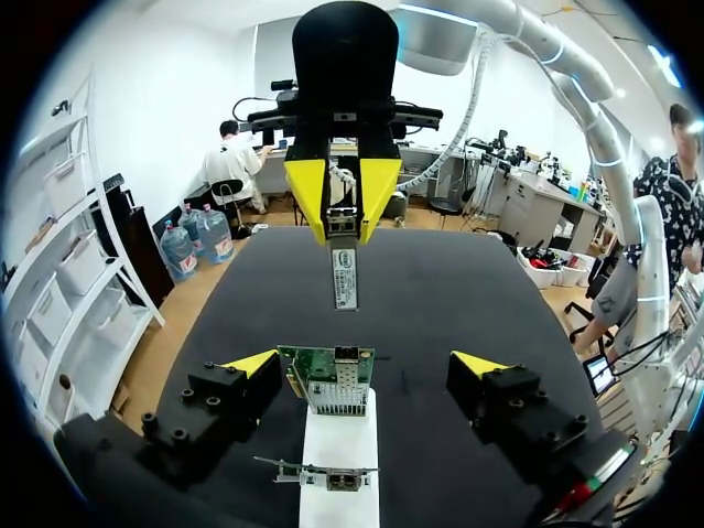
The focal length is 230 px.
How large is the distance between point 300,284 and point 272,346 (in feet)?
0.45

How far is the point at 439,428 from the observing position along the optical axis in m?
0.21

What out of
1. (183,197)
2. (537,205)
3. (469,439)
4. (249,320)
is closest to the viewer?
(469,439)

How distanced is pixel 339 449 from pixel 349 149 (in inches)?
86.37

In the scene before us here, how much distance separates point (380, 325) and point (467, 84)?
10.228 ft

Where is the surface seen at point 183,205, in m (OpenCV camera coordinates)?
(-1.753, -0.611, 1.884)

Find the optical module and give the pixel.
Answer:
(345,276)

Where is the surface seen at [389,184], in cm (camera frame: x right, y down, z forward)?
(2.2, -4.7, 13.2)

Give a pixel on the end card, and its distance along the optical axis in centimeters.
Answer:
(328, 380), 16.6 centimeters

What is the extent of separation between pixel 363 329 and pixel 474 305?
0.20m

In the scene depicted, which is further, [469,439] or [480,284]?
[480,284]

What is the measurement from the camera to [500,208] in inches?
84.23

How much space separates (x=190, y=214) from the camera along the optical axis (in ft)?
5.43

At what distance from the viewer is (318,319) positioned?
35.4cm

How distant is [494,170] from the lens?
1847 mm

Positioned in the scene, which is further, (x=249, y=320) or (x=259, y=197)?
(x=259, y=197)

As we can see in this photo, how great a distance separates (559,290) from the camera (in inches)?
56.21

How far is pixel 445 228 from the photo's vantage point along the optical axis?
223.4cm

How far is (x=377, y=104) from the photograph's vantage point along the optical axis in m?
0.14
